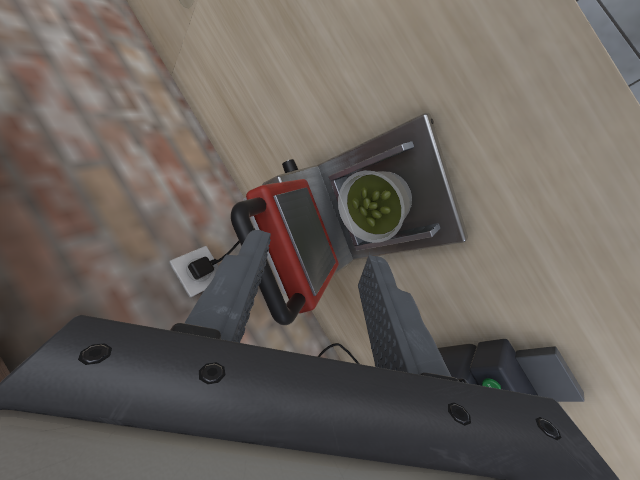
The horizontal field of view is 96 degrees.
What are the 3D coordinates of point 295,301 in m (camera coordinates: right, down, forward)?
(-0.027, 0.069, 0.324)

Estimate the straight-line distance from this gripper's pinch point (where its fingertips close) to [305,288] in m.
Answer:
0.197

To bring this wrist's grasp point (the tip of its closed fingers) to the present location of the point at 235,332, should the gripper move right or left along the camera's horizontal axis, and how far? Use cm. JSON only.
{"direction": "left", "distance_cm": 2.2}

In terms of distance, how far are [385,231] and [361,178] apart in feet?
0.299

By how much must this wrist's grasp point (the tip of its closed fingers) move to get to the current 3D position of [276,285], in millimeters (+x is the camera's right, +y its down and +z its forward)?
(-41, 35, 138)

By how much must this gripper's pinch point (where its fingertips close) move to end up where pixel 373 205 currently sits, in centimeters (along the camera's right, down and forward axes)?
(8.4, -6.4, 29.6)

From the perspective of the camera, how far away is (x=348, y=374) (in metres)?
0.062

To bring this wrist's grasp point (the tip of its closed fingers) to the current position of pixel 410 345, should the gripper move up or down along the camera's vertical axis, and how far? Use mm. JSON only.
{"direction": "down", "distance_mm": 24}

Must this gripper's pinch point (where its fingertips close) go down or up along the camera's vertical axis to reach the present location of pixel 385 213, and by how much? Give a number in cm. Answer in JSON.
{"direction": "up", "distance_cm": 5.1}

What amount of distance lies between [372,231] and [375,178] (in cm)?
8.7

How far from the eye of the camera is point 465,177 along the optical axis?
424mm

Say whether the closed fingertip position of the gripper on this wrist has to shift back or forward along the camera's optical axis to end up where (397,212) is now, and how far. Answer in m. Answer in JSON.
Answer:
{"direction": "forward", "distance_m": 0.283}

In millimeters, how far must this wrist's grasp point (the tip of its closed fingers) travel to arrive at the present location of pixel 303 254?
200

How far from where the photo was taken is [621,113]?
31.1 centimetres

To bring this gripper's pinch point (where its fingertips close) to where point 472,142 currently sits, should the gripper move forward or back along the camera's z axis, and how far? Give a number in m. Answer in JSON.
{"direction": "forward", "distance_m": 0.251}

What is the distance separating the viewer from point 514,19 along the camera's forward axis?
0.335m

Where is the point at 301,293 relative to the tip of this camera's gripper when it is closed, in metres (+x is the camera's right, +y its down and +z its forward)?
(-0.020, 0.053, 0.191)

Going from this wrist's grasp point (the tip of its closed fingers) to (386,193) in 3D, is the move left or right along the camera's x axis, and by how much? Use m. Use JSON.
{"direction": "right", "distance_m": 0.100}

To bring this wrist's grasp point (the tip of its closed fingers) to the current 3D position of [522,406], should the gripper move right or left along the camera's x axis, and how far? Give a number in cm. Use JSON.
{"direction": "right", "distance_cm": 4.8}

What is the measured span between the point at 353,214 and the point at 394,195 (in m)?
0.081
